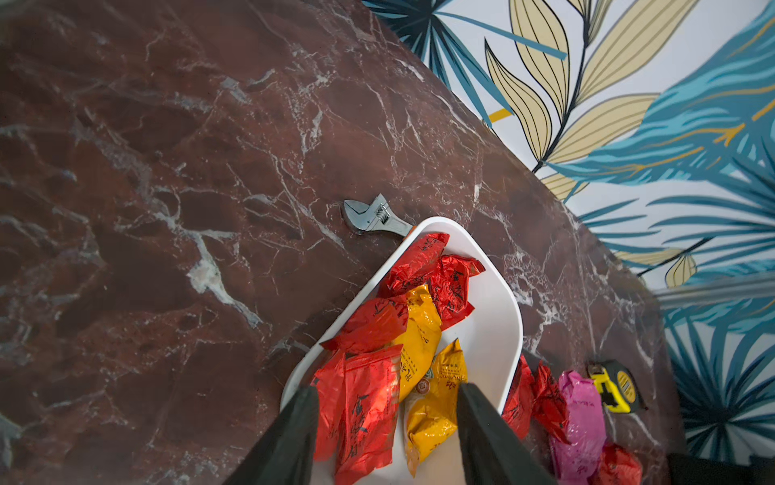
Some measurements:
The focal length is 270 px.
Lateral offset, tool tip to the orange-yellow sachet at <436, 403>?
(a) right by 4.3 cm
(b) left by 4.3 cm
a
Lateral offset, tool tip to the red sachet at <361, 411>?
left by 1.9 cm
Lateral offset, tool tip to the wrench?
left by 1.4 cm
How far does the arm still need to advance before the fingertips are even with the red sachet at <361, 411>?
(a) 43.0 cm
(b) 23.4 cm
(c) 12.7 cm
(d) 6.9 cm
d
I need the approach-axis distance from the fingertips to the orange-yellow sachet at <436, 403>.
(a) 31.1 cm
(b) 57.9 cm
(c) 16.7 cm
(d) 9.0 cm
d
How far ahead, along the approach direction, is the wrench from the gripper fingers?
(a) 22.0 cm
(b) 47.9 cm
a
